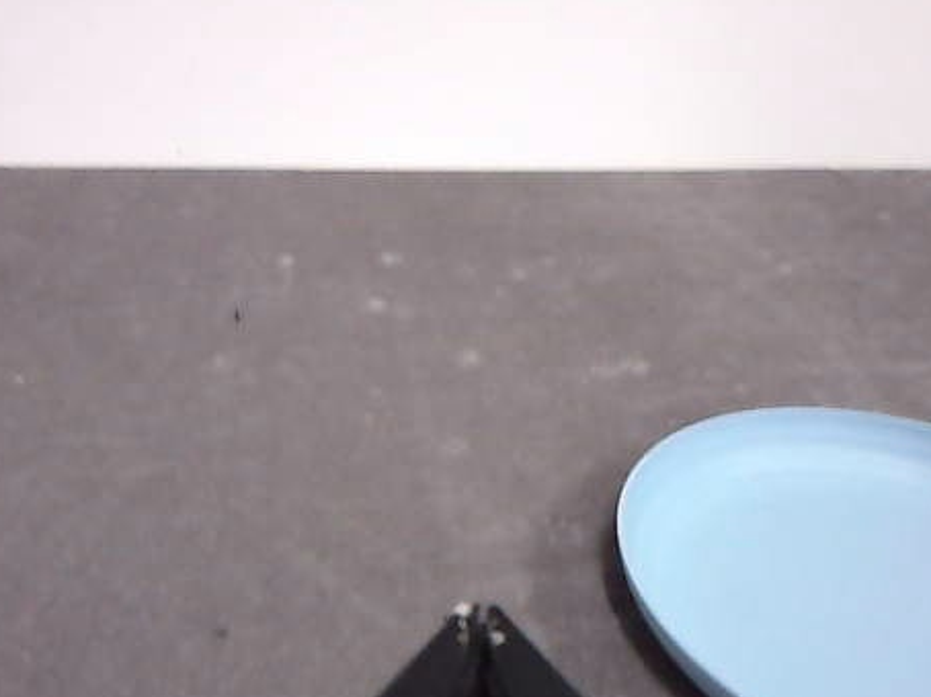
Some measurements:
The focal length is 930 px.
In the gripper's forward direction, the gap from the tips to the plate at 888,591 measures 18.0 centimeters.
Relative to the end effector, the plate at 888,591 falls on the right.
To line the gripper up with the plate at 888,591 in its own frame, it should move 14.6 centimeters to the right and 9.2 centimeters down.
